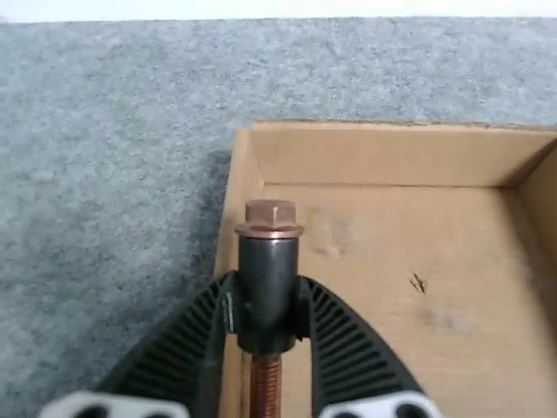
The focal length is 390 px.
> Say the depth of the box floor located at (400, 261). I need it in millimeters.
181
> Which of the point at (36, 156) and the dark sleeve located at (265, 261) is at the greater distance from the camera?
point at (36, 156)
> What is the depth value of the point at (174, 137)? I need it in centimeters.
23.3
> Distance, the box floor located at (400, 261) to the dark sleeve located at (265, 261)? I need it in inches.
3.7
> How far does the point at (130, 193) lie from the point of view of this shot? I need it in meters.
0.207
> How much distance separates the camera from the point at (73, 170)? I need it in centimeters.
21.6
